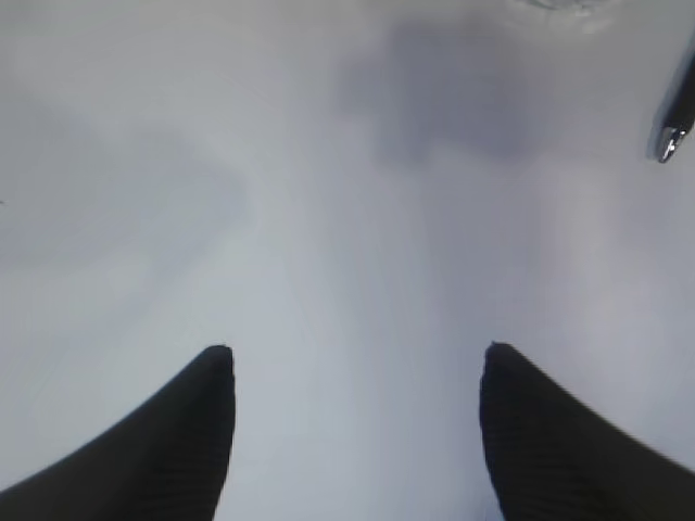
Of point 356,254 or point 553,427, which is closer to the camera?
point 553,427

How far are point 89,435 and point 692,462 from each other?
0.993 feet

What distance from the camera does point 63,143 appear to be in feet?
0.83

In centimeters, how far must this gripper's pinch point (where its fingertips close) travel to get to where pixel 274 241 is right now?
14.6

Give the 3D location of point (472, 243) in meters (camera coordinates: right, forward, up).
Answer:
(0.061, 0.260, 0.000)

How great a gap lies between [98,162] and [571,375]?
0.25m

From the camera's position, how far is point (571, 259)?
26.2cm

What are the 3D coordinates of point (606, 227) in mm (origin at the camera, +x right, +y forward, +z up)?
(126, 261, 8)

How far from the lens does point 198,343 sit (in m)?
0.26

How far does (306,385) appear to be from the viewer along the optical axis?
0.26 metres

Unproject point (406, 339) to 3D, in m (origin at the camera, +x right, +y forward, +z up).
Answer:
(0.029, 0.263, -0.048)

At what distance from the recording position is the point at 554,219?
0.26 meters

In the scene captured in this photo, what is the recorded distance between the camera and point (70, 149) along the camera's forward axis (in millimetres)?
252

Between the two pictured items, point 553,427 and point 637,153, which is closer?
point 553,427

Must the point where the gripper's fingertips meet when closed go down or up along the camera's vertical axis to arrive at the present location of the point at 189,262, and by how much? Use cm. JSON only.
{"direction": "up", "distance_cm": 2.2}

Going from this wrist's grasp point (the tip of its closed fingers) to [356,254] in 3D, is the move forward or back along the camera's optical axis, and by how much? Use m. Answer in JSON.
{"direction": "forward", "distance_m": 0.139}

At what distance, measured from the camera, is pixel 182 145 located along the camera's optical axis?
253 mm

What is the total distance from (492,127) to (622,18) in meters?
0.08

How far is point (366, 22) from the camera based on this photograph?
0.25m

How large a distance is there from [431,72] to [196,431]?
206 millimetres

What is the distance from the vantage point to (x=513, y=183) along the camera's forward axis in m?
0.26

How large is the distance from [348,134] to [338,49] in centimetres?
3.9

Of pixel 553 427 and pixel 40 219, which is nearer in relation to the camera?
pixel 553 427

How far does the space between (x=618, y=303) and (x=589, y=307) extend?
0.048 feet

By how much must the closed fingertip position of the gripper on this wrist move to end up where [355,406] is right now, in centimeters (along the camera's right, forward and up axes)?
(0.2, 14.5, -5.0)
